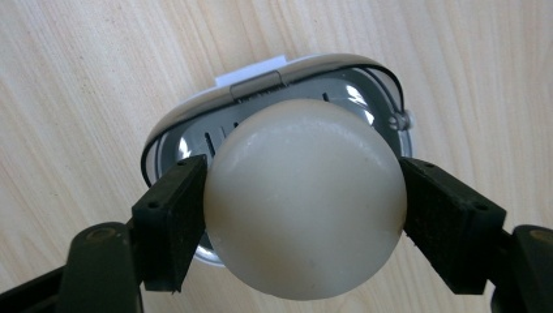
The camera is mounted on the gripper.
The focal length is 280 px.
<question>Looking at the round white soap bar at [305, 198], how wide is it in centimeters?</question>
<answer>roughly 5.7 centimetres</answer>
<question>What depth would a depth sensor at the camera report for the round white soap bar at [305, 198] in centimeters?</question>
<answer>roughly 7.7 centimetres</answer>
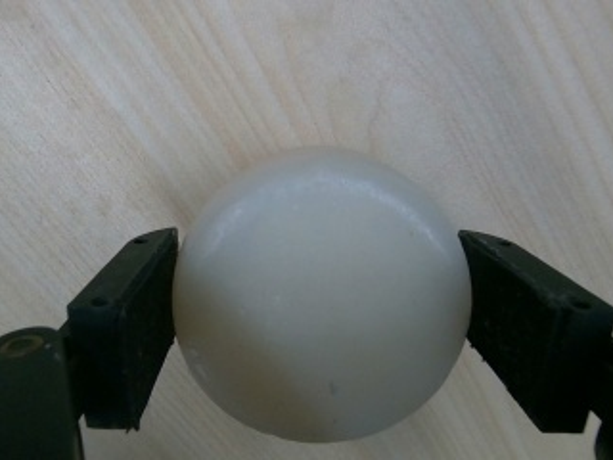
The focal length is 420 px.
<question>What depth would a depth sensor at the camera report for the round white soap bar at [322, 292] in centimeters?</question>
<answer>roughly 7.6 centimetres</answer>
